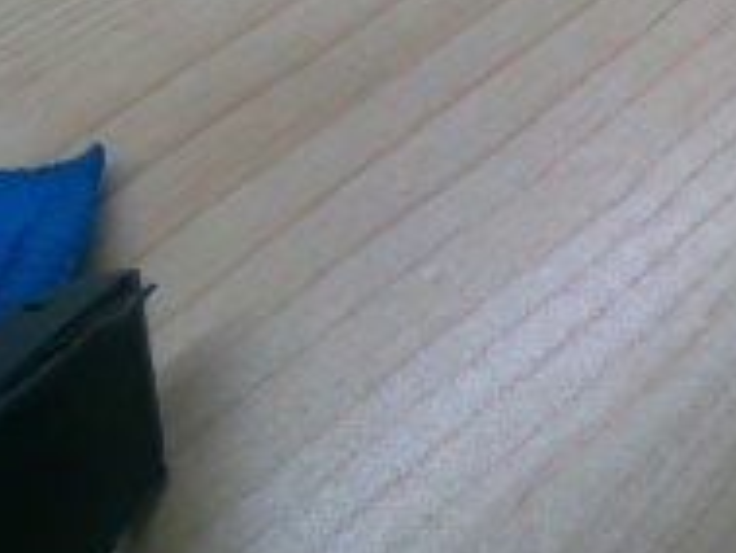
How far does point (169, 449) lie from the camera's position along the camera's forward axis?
10.1 cm

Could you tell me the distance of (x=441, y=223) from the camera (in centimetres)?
10.8

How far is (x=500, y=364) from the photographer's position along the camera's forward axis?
3.92 inches

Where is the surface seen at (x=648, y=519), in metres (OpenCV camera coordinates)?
(0.031, 0.027, 0.090)

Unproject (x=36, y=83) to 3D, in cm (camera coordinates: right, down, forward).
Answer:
(-4.6, -2.7, 12.5)

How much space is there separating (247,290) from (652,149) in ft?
0.182

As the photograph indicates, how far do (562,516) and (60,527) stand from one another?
50mm

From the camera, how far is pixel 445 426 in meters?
0.097

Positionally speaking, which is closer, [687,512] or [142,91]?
[687,512]

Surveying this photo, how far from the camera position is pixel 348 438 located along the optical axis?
0.098 m

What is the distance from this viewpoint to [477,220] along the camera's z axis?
0.108 metres

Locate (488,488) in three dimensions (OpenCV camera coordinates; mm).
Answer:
(14, 24, 94)

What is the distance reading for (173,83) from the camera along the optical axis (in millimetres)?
122

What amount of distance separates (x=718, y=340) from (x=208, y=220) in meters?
0.066

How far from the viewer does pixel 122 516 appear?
0.081 m

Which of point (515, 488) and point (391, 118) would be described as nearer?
point (515, 488)

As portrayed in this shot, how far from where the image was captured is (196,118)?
119mm

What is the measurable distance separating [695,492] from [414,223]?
47 millimetres

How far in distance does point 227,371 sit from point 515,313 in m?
0.035

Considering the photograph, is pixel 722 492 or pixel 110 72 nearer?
pixel 722 492
